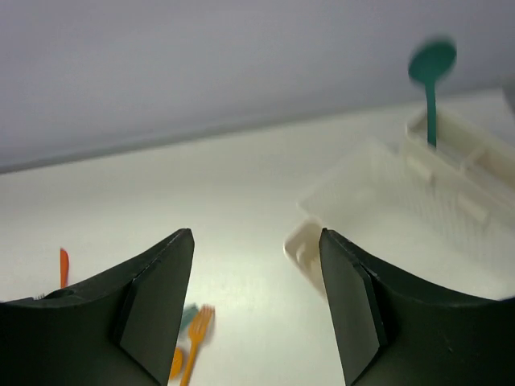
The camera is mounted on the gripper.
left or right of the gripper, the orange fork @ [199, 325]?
From what I can see, left.
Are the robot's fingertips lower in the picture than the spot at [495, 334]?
No.
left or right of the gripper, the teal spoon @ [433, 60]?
From what I can see, right.
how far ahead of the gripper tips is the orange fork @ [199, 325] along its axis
57 millimetres ahead.
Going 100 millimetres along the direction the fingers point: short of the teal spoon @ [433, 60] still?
Yes
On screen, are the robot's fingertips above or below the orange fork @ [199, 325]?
The robot's fingertips appear above the orange fork @ [199, 325] in the image.
